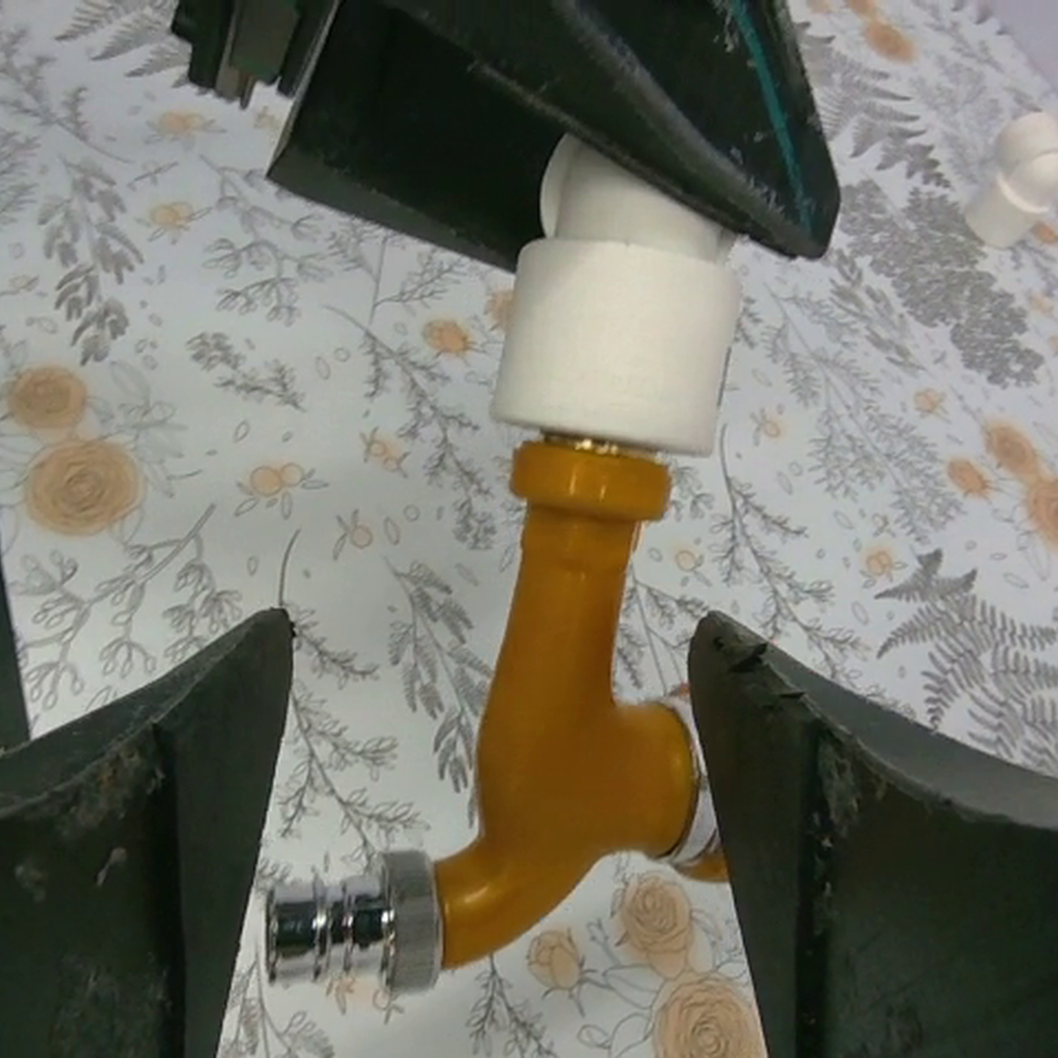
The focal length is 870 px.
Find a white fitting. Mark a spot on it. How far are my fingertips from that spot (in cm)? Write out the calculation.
Where the fingertips would meet: at (488, 634), depth ≈ 14.9 cm
White fitting: at (624, 309), depth ≈ 12.4 cm
Ahead = object depth - fingertip depth = 12.4 - 14.9 = -2.5 cm
Right of the fingertips ≈ 2.0 cm
Down from the fingertips ≈ -5.0 cm
Total distance = √(ahead² + right² + down²) = √((-2.5)² + 2.0² + (-5.0)²) = 5.9 cm
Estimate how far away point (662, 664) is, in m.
0.339
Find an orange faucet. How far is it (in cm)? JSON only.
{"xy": [585, 776], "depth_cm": 14.0}
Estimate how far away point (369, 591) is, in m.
0.322
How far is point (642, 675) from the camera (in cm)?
33.4
